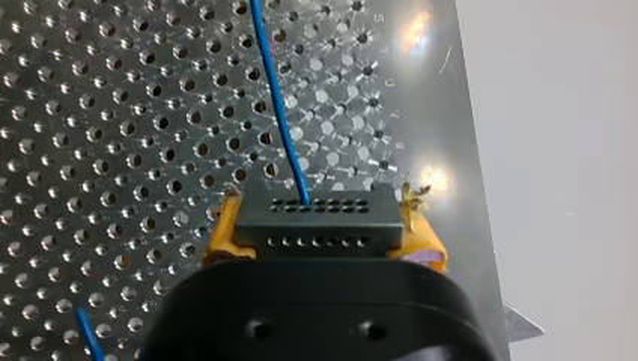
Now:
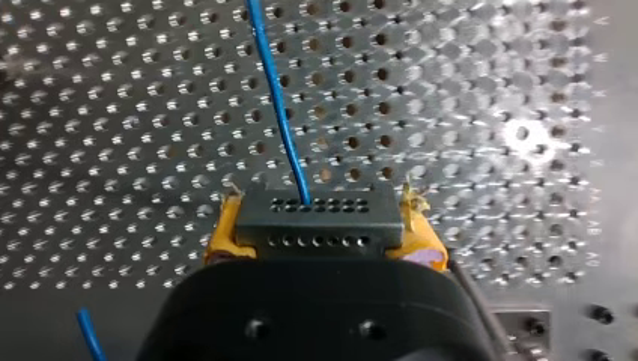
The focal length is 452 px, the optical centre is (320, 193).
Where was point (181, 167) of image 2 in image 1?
[10, 299]
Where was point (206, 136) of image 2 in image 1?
[34, 262]
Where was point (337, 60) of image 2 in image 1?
[162, 173]
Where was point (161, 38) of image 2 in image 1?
out of view
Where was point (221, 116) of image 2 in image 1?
[48, 240]
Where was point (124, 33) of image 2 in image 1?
out of view
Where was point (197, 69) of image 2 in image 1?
[17, 197]
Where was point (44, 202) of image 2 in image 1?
out of view
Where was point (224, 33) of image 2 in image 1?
[42, 159]
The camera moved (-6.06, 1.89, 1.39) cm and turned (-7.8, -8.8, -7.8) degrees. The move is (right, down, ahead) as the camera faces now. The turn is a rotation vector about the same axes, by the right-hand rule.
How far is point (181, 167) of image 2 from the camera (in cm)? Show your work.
Same point in image 1: (10, 299)
Lens distortion: small
With the camera's turn undone = (10, 299) rotated by (7.8, 8.8, 7.8) degrees = (101, 196)
Disparity in x = 101 − 181 = -80 px
Pixels from centre = 101 − 320 = -219 px
Depth = (focal length × move right − pixels from centre × move ahead) ÷ disparity = (452 × (-6.06) − (-219) × 1.39) ÷ (-80) = (-2739.12 − (-304.41)) ÷ (-80) = -2434.71 ÷ (-80) = 30.4 cm
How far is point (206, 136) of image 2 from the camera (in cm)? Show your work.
Same point in image 1: (34, 262)
Lens distortion: small
With the camera's turn undone = (34, 262) rotated by (7.8, 8.8, 7.8) degrees = (122, 166)
Disparity in x = 122 − 206 = -84 px
Pixels from centre = 122 − 320 = -198 px
Depth = (focal length × move right − pixels from centre × move ahead) ÷ disparity = (452 × (-6.06) − (-198) × 1.39) ÷ (-84) = (-2739.12 − (-275.22)) ÷ (-84) = -2463.9 ÷ (-84) = 29.3 cm
